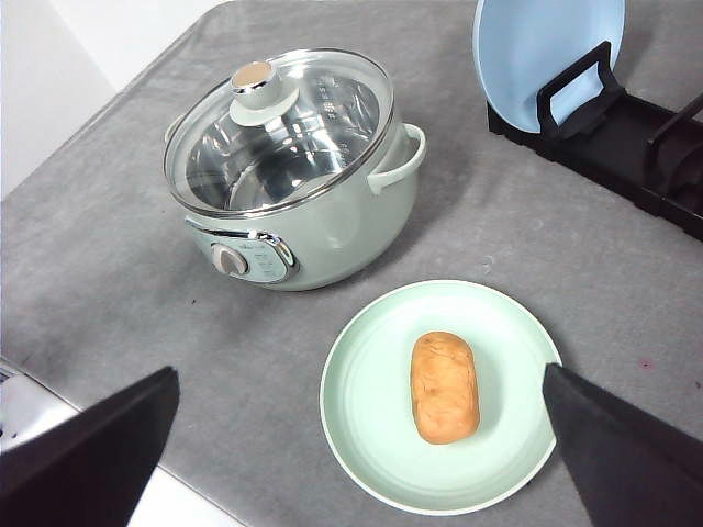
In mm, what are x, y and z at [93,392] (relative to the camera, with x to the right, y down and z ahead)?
(-282, 138, 528)

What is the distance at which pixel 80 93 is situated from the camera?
58.25 inches

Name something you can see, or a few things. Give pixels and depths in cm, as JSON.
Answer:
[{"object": "upright blue plate", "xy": [544, 56], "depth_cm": 54.2}, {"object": "black dish rack", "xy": [615, 132], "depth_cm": 53.8}, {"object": "steamer", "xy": [291, 165], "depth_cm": 59.6}, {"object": "pale green plate", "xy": [368, 407], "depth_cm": 42.9}, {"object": "orange-brown potato", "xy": [445, 387], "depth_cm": 37.5}]

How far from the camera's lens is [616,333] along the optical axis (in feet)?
1.373

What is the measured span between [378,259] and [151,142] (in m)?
0.484

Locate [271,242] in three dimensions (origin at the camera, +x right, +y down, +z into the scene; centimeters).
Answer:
(-7.9, -1.8, 43.9)

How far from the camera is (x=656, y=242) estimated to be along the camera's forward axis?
45.8 cm

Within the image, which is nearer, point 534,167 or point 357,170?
point 357,170

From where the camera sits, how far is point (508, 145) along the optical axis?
0.582 metres

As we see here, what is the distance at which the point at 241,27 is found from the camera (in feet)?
3.153

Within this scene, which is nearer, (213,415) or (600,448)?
(600,448)

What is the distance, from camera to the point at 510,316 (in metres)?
0.436

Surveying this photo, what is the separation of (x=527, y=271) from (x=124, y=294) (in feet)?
1.526

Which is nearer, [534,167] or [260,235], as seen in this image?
[260,235]

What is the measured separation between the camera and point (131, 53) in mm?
1383

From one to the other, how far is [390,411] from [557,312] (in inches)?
6.77

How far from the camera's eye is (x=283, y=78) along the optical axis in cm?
46.6

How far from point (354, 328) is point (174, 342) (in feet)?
0.696
